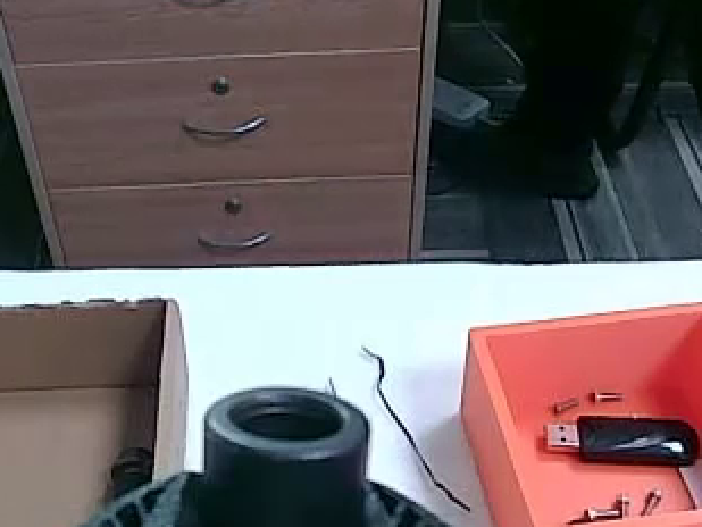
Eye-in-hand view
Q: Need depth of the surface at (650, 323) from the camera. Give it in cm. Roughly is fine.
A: In this image, the depth of the surface at (650, 323) is roughly 41 centimeters.
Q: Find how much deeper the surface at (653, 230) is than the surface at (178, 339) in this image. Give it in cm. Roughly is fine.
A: The extra depth of the surface at (653, 230) over the surface at (178, 339) is 108 centimeters.
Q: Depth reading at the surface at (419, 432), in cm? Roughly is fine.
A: From the lens, the surface at (419, 432) is about 42 centimeters away.
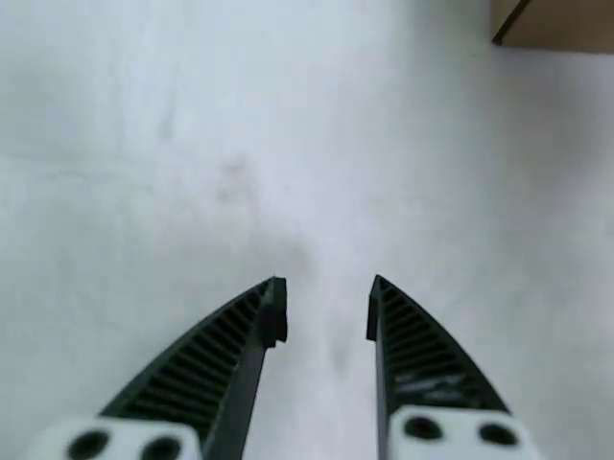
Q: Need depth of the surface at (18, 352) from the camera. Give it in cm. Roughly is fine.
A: In this image, the depth of the surface at (18, 352) is roughly 15 centimeters.
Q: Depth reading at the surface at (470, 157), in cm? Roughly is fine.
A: From the lens, the surface at (470, 157) is about 16 centimeters away.
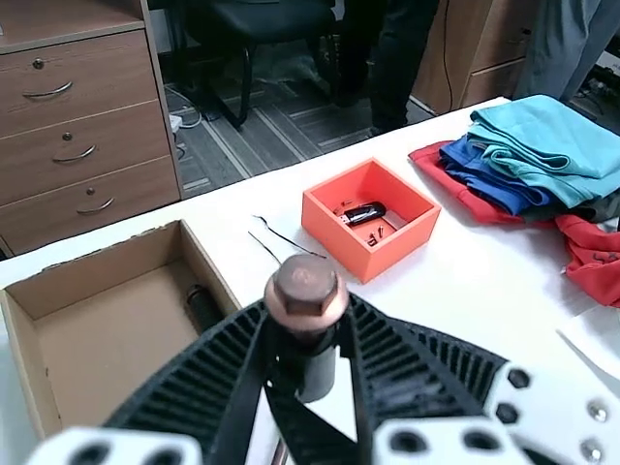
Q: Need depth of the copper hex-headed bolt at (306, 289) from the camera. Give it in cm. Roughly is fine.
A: In this image, the depth of the copper hex-headed bolt at (306, 289) is roughly 12 centimeters.
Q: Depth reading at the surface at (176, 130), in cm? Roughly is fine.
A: From the lens, the surface at (176, 130) is about 160 centimeters away.
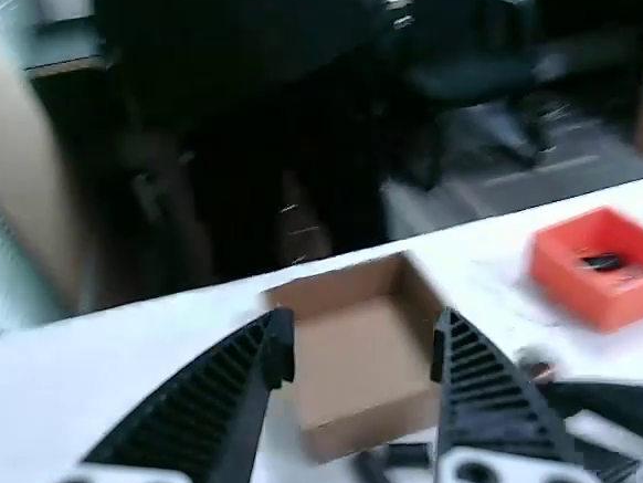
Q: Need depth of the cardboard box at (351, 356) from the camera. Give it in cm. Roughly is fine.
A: In this image, the depth of the cardboard box at (351, 356) is roughly 45 centimeters.
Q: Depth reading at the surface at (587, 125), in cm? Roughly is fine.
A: From the lens, the surface at (587, 125) is about 198 centimeters away.
